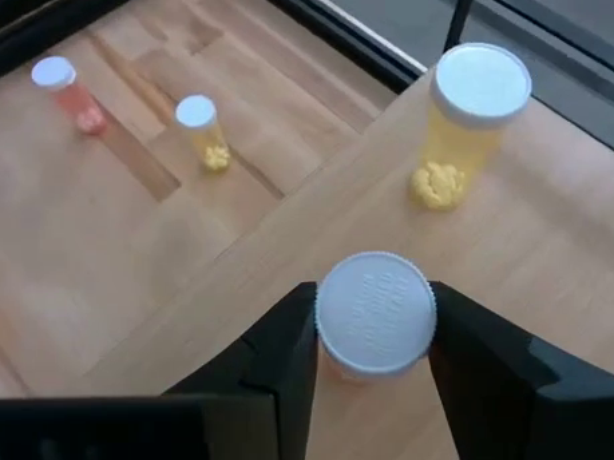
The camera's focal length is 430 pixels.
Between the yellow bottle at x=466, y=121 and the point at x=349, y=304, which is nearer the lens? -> point at x=349, y=304
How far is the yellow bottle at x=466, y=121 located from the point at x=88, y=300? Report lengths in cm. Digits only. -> 29.0
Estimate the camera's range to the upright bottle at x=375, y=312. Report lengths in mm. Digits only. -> 92
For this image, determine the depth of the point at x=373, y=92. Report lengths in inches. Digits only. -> 14.7
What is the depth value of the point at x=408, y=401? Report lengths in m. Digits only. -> 0.141
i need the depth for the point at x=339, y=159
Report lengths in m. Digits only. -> 0.179
